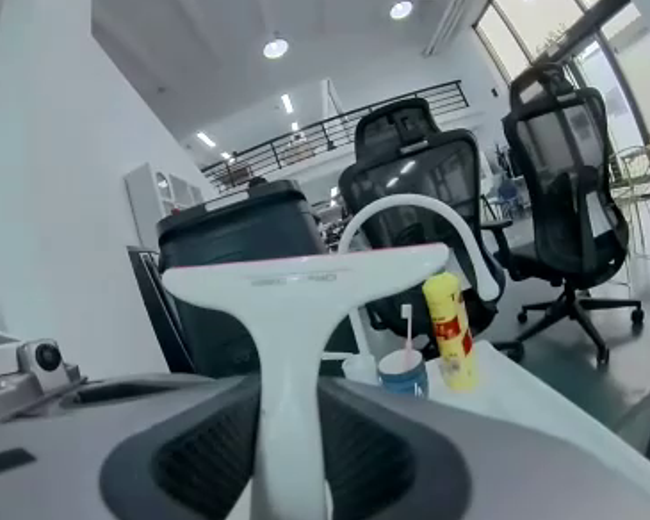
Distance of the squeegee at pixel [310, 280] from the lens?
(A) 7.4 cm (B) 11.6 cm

B

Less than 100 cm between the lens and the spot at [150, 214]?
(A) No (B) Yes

A

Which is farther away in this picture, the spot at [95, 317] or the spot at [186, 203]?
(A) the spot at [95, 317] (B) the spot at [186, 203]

B

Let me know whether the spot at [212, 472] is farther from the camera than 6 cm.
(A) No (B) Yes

B

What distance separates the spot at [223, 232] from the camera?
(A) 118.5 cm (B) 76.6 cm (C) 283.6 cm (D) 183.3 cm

B

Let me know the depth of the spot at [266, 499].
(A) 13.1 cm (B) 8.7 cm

B

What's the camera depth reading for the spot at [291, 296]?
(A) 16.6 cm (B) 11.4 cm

B

